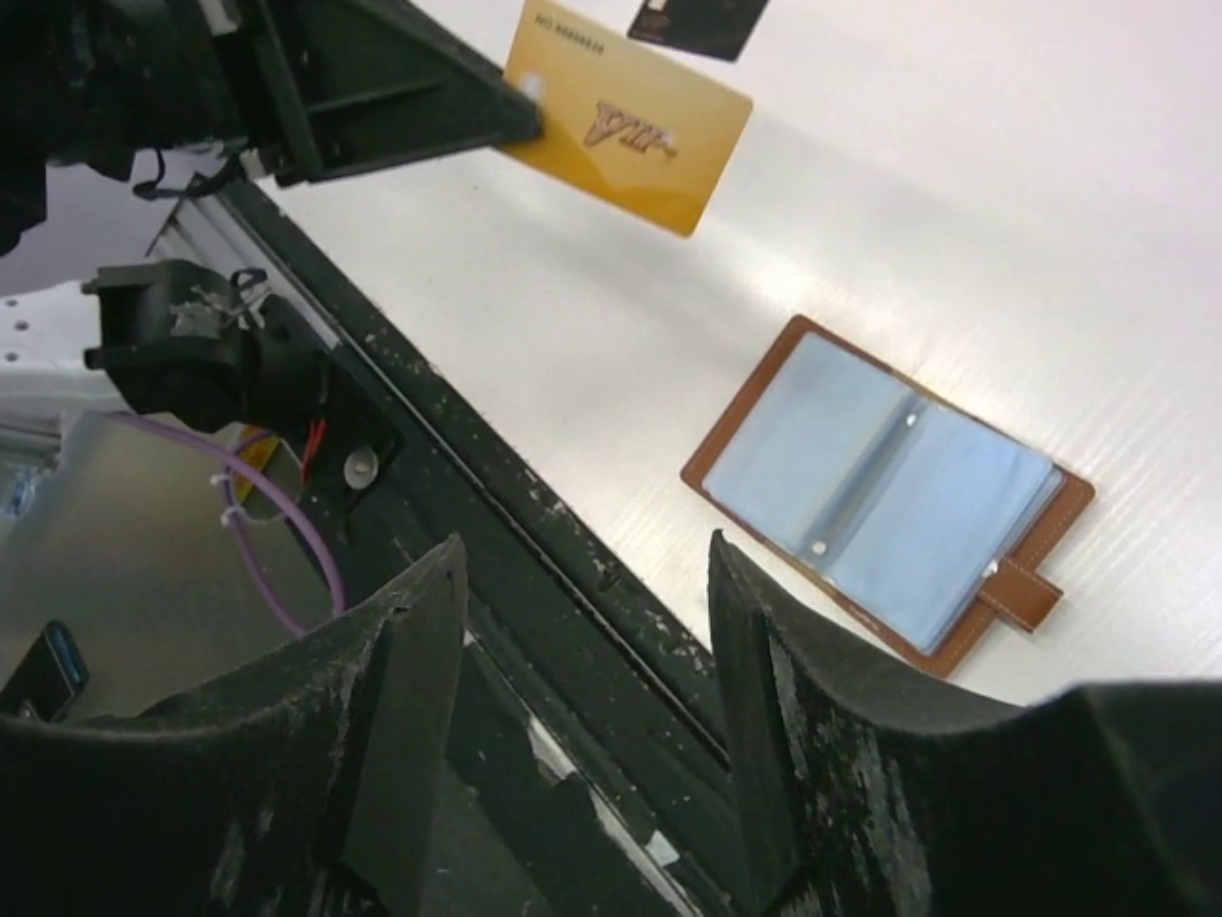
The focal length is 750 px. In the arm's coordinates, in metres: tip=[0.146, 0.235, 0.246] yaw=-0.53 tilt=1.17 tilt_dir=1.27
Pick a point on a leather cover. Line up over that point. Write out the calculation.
Leather cover: at (1016, 597)
Spot straight below the gripper: (840, 606)
Error right in the image ≈ 0.074 m
Error up in the image ≈ 0.000 m
Image right, in the arm's axes = (cos(yaw), sin(yaw)) = (cos(-0.53), sin(-0.53)) = (0.863, -0.506)
Image up, in the arm's axes = (-sin(yaw), cos(yaw)) = (0.506, 0.863)
Move = error right * image right + error up * image up = 0.074 * (0.863, -0.506) + 0.000 * (0.506, 0.863) = (0.064, -0.037) m
Goal = tip + move = (0.146, 0.235) + (0.064, -0.037) = (0.210, 0.198) m
Length of the move = sqrt(0.064^2 + (-0.037)^2) = 0.074 m
Lined up to begin with (within 0.02 m)? 0.074 >= 0.02, so no
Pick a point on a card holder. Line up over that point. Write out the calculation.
Card holder: at (923, 516)
Spot straight below the gripper: (840, 606)
Error right in the image ≈ 0.042 m
Error up in the image ≈ 0.036 m
Image right, in the arm's axes = (cos(yaw), sin(yaw)) = (cos(-0.53), sin(-0.53)) = (0.863, -0.506)
Image up, in the arm's axes = (-sin(yaw), cos(yaw)) = (0.506, 0.863)
Move = error right * image right + error up * image up = 0.042 * (0.863, -0.506) + 0.036 * (0.506, 0.863) = (0.054, 0.010) m
Goal = tip + move = (0.146, 0.235) + (0.054, 0.010) = (0.200, 0.245) m
Length of the move = sqrt(0.054^2 + 0.010^2) = 0.055 m
Lined up to begin with (within 0.02 m)? 0.055 >= 0.02, so no
